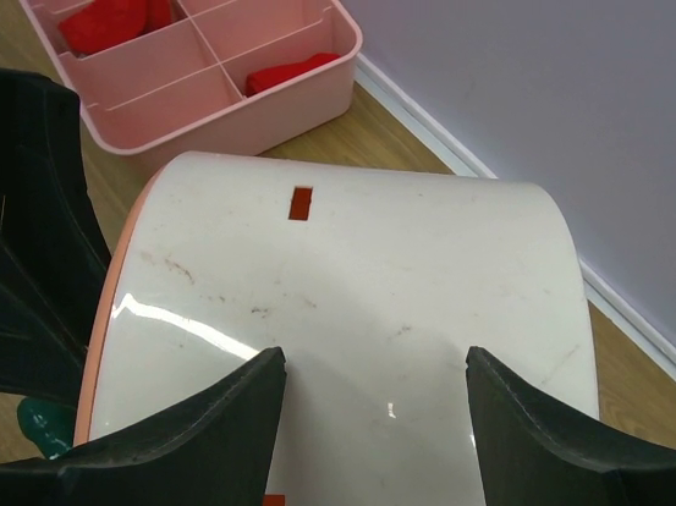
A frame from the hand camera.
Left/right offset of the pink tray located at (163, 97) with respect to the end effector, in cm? Left by 18.8 cm
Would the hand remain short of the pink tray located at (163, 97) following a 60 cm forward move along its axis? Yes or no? No
